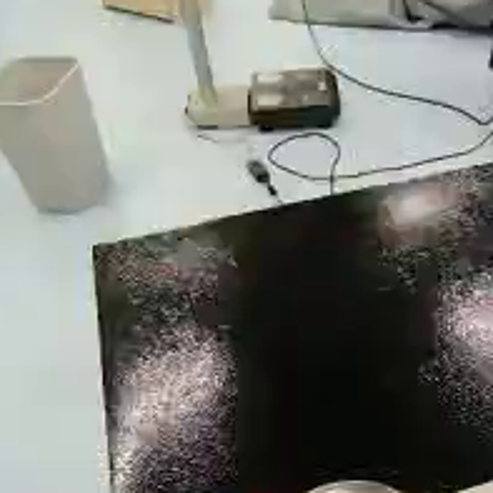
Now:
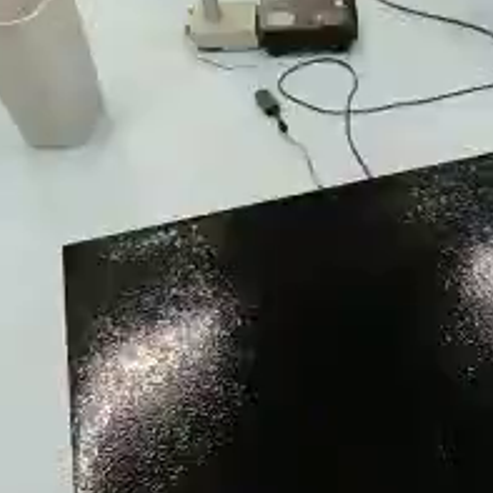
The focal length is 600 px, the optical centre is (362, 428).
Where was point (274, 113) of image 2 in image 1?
[264, 180]
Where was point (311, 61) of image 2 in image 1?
[298, 135]
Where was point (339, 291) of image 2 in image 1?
[312, 271]
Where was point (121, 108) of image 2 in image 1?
[126, 177]
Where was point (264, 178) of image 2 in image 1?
hidden
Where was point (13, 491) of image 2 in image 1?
out of view
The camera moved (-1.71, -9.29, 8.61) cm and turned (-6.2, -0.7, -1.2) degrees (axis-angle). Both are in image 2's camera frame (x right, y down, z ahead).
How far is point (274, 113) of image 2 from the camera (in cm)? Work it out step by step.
In image 1: (264, 180)
Lens distortion: small
With the camera's turn undone = (264, 180) rotated by (6.2, 0.7, 1.2) degrees = (273, 99)
Parallax in y = 99 - 113 = -14 px
Pixels from centre = 99 - 428 = -329 px
Depth = (focal length * move down - pixels from centre * move ahead) / parallax = (600 * (-9.29) - (-329) * 8.61) / (-14) = (-5574 - (-2832.69)) / (-14) = -2741.31 / (-14) = 195.8 cm
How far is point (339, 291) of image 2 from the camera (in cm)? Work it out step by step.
In image 1: (312, 271)
Lens distortion: small
With the camera's turn undone = (312, 271) rotated by (6.2, 0.7, 1.2) degrees = (322, 199)
Parallax in y = 199 - 291 = -92 px
Pixels from centre = 199 - 428 = -229 px
Depth = (focal length * move down - pixels from centre * move ahead) / parallax = (600 * (-9.29) - (-229) * 8.61) / (-92) = (-5574 - (-1971.69)) / (-92) = -3602.31 / (-92) = 39.2 cm
